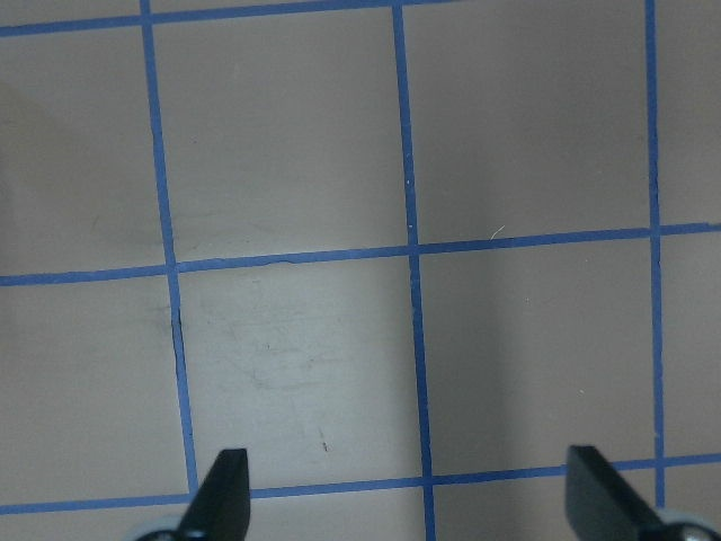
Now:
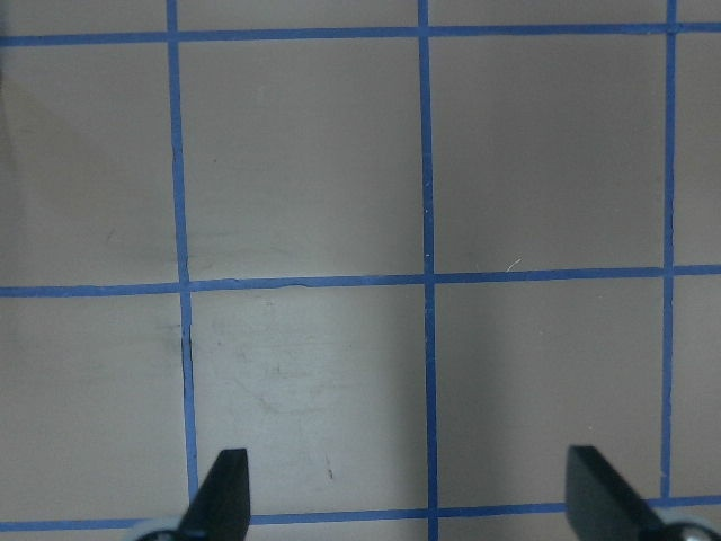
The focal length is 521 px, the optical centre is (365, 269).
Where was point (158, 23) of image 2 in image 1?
[131, 6]
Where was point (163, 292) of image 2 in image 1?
[151, 274]
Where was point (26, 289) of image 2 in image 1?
[17, 277]
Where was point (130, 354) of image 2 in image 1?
[122, 337]
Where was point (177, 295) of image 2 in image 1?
[165, 277]
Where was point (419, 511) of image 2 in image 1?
[414, 479]
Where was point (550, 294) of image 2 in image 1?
[535, 260]
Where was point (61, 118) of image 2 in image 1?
[41, 107]
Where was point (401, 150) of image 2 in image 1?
[380, 122]
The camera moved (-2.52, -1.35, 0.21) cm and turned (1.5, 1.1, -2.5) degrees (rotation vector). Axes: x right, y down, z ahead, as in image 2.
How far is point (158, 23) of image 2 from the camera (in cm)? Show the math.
Match in image 1: (131, 6)
Lens distortion: small
Without the rotation = (131, 6) rotated by (-1.5, -1.1, 2.5) degrees = (133, 11)
Parallax in x = 133 − 158 = -25 px
Pixels from centre = 133 − 365 = -232 px
Depth = (focal length × move right − pixels from centre × move ahead) ÷ parallax = (521 × (-2.52) − (-232) × 0.21) ÷ (-25) = (-1312.92 − (-48.72)) ÷ (-25) = -1264.2 ÷ (-25) = 50.6 cm
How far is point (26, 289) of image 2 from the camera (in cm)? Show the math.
Match in image 1: (17, 277)
Lens distortion: small
Without the rotation = (17, 277) rotated by (-1.5, -1.1, 2.5) degrees = (2, 275)
Parallax in x = 2 − 26 = -24 px
Pixels from centre = 2 − 365 = -363 px
Depth = (focal length × move right − pixels from centre × move ahead) ÷ parallax = (521 × (-2.52) − (-363) × 0.21) ÷ (-24) = (-1312.92 − (-76.23)) ÷ (-24) = -1236.69 ÷ (-24) = 51.5 cm
